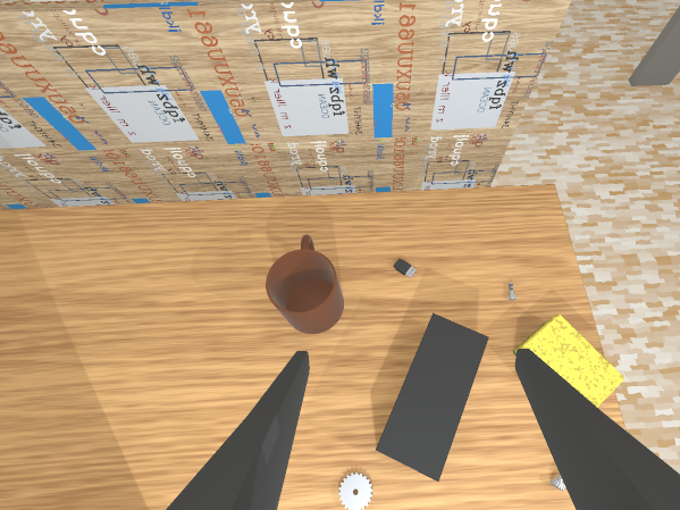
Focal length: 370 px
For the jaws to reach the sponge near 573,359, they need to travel 21cm to the right, 17cm down and 25cm forward.
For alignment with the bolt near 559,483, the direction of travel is right.
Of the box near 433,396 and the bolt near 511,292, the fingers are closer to the box.
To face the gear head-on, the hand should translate 5cm to the left and 29cm down.
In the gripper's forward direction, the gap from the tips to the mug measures 35cm.
